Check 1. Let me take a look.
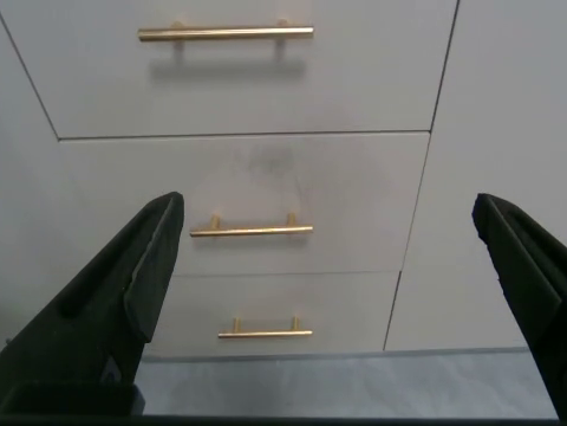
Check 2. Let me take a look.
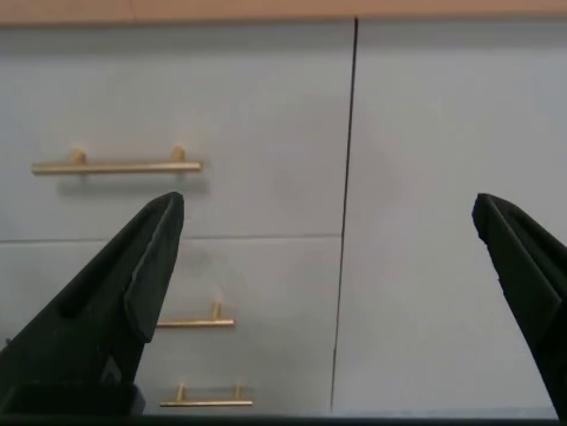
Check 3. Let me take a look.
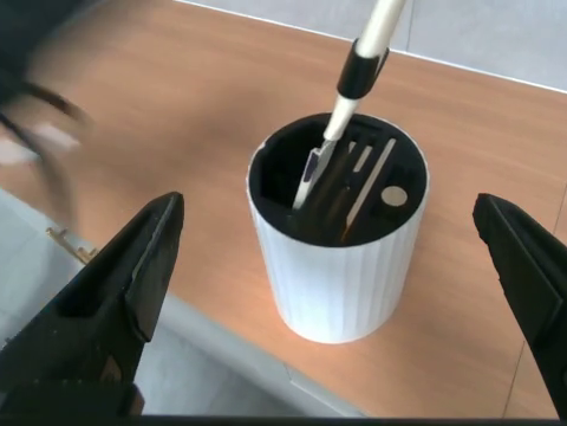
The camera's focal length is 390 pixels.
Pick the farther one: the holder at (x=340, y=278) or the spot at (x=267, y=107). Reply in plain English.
I'd go with the spot at (x=267, y=107).
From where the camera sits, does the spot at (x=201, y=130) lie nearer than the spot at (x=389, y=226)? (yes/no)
No.
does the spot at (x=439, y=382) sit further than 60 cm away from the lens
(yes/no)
No.
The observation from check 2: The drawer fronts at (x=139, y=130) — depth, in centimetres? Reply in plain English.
31.1 cm, roughly.
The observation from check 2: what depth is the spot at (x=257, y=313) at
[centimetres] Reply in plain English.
Somewhere near 49.5 cm.
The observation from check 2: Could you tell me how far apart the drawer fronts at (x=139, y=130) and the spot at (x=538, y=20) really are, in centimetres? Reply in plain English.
Approximately 29.7 cm.
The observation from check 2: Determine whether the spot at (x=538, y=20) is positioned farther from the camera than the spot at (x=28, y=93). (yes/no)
No.
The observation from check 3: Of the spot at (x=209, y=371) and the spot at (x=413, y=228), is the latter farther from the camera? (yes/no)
No.
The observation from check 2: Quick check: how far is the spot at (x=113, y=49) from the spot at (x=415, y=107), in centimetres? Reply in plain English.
Best guess: 22.0 cm.
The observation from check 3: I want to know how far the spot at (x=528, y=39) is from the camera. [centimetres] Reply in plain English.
The spot at (x=528, y=39) sits about 55.6 cm away.
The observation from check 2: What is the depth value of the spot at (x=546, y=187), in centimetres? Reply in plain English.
That's 34.8 cm.
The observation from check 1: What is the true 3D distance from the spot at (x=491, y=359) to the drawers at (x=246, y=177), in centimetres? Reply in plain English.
Around 64.1 cm.
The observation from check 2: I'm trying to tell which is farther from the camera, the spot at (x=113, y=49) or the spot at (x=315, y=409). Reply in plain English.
The spot at (x=315, y=409) is the farther one.
